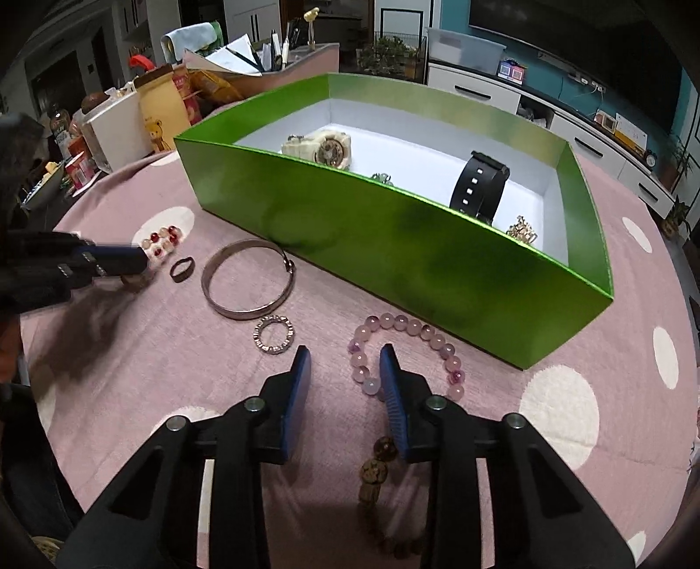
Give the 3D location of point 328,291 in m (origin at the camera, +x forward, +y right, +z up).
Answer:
(0.157, -0.011, -0.004)

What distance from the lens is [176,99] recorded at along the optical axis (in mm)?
260

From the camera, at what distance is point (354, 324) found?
145 mm

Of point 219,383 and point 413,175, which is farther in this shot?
point 413,175

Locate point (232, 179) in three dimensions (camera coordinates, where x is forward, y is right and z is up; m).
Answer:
(0.147, -0.070, 0.064)

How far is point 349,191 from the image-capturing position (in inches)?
4.14

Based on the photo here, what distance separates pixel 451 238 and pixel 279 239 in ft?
0.366

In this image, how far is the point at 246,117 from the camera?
0.198 m

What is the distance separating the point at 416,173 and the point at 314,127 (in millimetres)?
145

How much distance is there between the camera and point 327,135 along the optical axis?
0.639ft

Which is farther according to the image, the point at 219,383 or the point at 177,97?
the point at 177,97

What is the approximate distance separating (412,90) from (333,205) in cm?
20.6

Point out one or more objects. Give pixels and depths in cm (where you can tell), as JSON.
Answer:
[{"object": "pen holder tray", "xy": [280, 57], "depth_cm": 33.0}, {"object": "brown bead bracelet", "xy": [381, 490]}, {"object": "pink bead bracelet", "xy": [411, 350]}, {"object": "cream watch", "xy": [322, 147], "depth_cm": 19.8}, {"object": "gold trinket", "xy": [522, 231], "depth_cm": 17.1}, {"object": "black watch", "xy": [479, 184], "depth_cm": 12.7}]

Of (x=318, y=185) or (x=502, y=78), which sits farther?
(x=502, y=78)

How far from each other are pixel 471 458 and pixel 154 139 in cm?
46.5

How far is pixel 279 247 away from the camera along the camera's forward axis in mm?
173

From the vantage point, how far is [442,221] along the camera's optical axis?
9.0 centimetres

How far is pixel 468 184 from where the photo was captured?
13.0 cm
